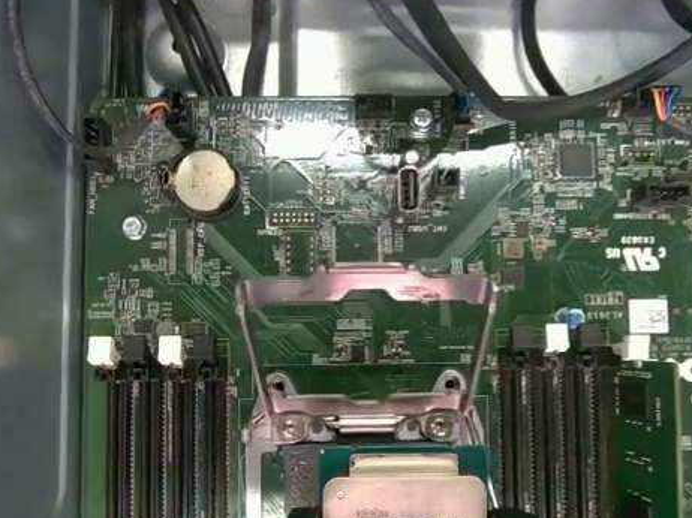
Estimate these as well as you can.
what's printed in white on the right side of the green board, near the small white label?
a ul-style logo and some small lettering
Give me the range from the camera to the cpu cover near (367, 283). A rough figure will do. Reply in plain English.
Depth: 19 centimetres.
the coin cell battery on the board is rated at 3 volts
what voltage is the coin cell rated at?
3 volts
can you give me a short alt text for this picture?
a green server motherboard with an open cpu socket frame, memory slots and black cables.
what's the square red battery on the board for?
it's round and silver, not square and red
